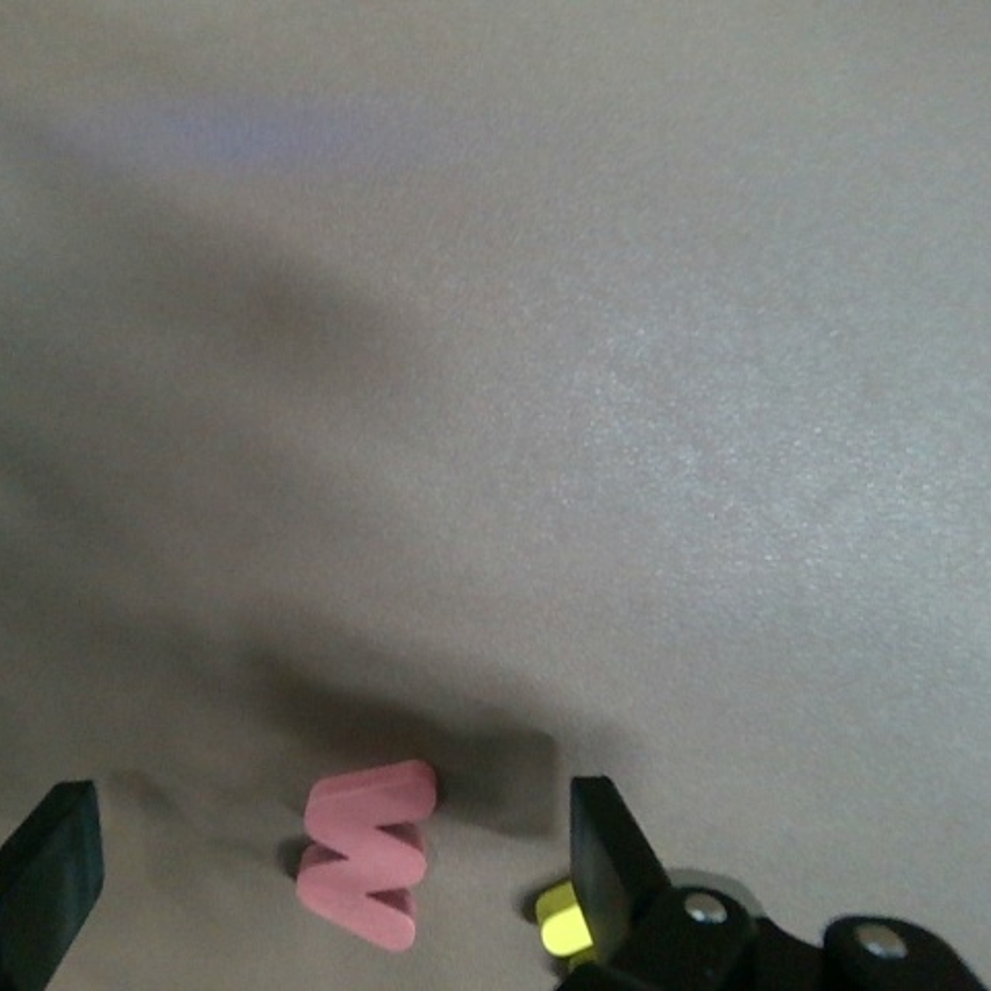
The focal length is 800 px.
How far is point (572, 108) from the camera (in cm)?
13.9
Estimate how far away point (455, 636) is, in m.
0.15
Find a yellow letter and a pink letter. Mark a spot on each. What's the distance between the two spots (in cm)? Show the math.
Yellow letter: pixel (558, 921), depth ≈ 15.3 cm
Pink letter: pixel (368, 855), depth ≈ 15.0 cm
Gap in the image plane ≈ 3.9 cm
Depth gap = 15.3 - 15.0 = 0.3 cm
Distance = √(gap in the image plane² + depth gap²) = √(3.9² + 0.3²) = 3.9 cm
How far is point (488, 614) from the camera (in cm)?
15.1
